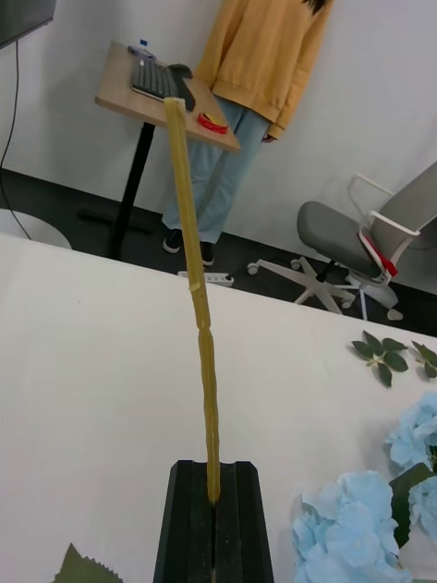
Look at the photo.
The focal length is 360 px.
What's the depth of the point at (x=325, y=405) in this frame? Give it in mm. Its depth is about 495 mm.
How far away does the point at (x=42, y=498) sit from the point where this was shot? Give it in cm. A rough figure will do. Somewhere near 29 cm.
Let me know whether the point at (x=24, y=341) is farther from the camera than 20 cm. Yes
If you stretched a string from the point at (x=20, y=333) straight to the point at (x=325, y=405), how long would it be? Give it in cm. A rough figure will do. 39 cm or so.
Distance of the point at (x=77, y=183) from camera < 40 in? No
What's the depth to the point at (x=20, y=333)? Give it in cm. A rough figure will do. 39 cm from the camera.
